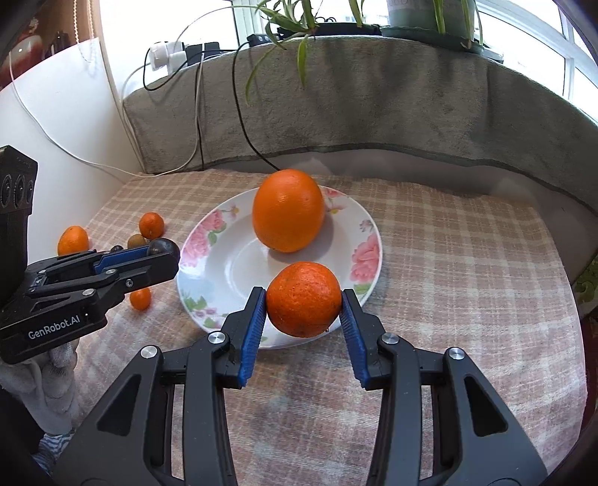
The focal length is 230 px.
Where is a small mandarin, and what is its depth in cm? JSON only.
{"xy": [304, 299], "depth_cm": 10.1}
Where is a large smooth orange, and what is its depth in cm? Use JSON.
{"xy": [288, 209], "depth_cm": 18.1}
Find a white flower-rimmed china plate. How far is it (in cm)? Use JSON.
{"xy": [368, 258], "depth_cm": 17.3}
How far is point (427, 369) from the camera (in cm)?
6.1
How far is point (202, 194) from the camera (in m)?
0.33
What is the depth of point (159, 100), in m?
0.31
